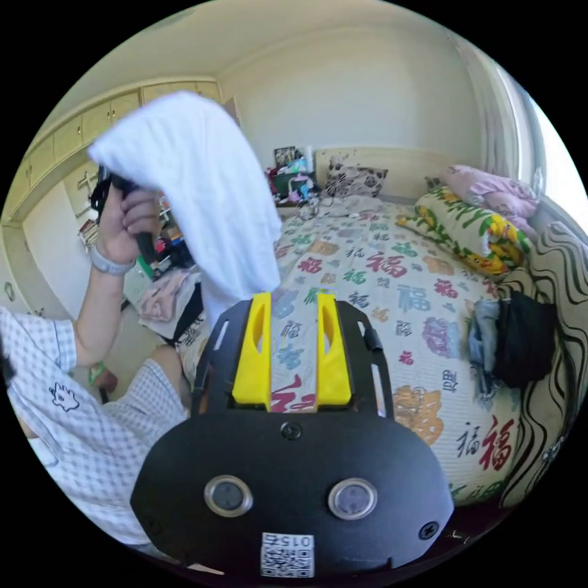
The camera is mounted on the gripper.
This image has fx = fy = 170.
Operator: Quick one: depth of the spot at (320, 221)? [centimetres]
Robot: 151.0cm
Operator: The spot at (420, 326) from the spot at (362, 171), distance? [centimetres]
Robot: 191.7cm
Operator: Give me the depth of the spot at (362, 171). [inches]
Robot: 62.5in
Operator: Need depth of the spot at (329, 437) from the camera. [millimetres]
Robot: 42mm
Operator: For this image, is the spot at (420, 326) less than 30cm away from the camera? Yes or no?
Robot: No
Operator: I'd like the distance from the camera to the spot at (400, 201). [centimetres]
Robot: 165.1cm
